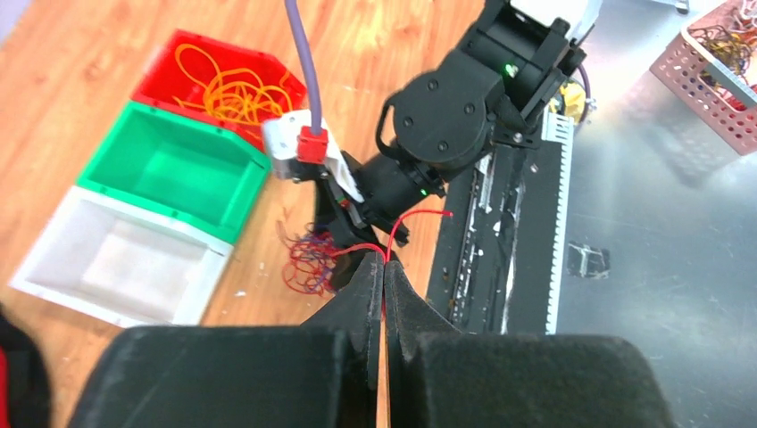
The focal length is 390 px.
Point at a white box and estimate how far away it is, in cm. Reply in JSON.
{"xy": [121, 263], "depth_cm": 48.1}
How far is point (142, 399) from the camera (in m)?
0.03
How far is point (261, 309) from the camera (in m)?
0.47
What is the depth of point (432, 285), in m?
0.50
